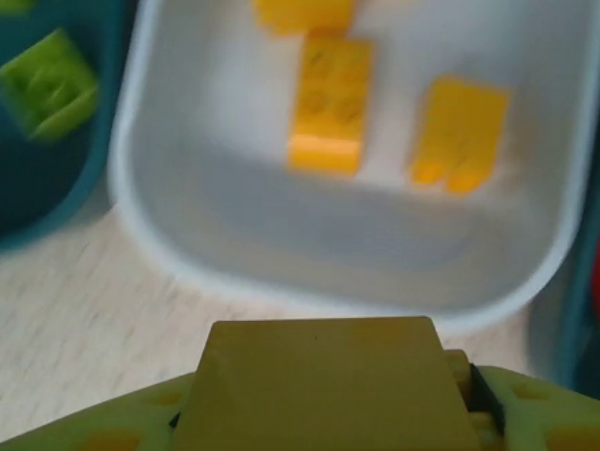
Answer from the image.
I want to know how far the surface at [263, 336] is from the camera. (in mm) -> 91
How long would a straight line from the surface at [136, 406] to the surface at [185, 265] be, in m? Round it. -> 0.11
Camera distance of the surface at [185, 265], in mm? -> 184
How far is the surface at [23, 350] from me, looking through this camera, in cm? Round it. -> 25
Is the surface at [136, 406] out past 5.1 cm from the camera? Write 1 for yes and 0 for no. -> 1
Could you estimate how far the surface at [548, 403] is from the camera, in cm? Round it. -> 7
